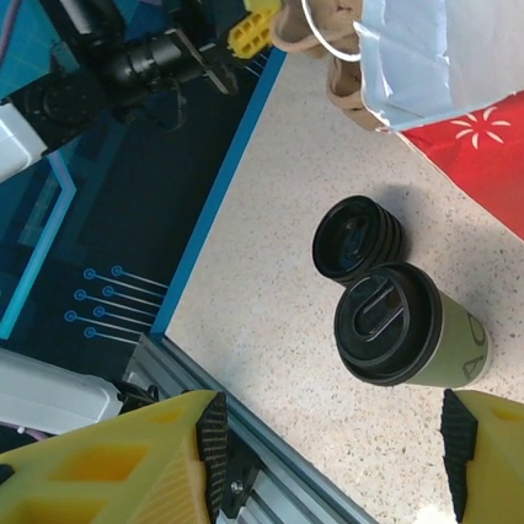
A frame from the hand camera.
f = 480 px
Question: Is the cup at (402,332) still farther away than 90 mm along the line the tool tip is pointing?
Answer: yes

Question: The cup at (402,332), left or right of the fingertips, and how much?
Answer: right by 47 mm

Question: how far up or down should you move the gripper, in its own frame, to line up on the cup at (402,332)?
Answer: down by 123 mm

